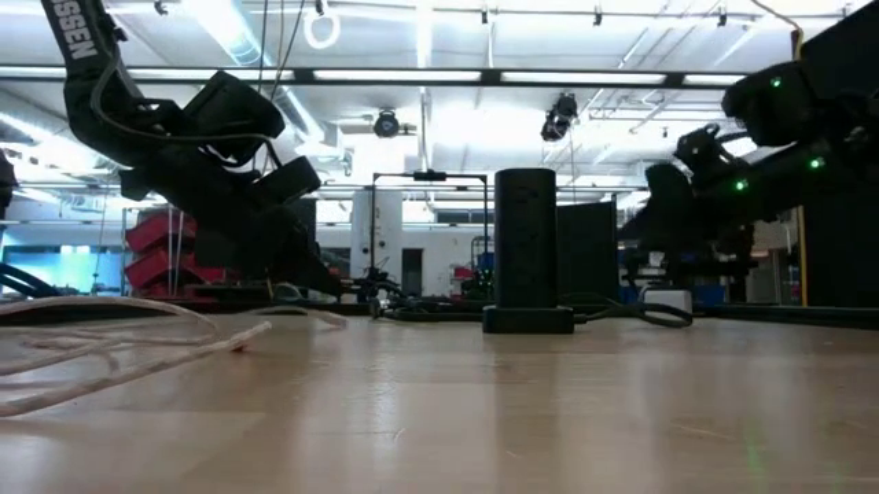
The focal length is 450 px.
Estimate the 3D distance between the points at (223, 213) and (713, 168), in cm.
48.7
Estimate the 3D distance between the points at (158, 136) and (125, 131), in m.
0.044
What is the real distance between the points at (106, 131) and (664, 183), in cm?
50.4
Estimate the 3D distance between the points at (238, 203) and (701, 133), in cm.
46.8
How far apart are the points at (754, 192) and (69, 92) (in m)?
0.628
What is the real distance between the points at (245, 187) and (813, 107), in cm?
52.9
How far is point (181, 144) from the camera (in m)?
0.408
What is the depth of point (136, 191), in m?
0.403
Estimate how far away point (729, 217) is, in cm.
45.2
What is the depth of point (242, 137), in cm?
42.3
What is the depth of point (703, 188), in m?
0.470
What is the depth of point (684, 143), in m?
0.478
